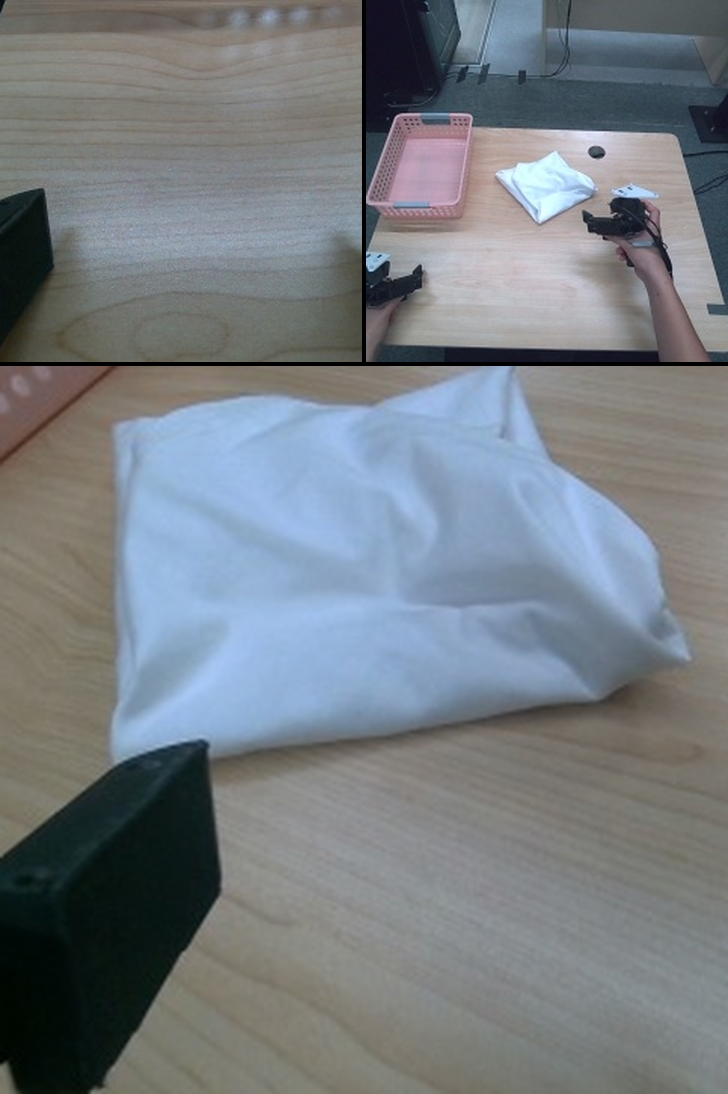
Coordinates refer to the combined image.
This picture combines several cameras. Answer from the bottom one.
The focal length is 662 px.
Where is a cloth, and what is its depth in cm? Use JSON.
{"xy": [365, 561], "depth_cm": 21.9}
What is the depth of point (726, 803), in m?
0.18
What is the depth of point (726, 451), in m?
0.27
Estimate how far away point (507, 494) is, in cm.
19.5
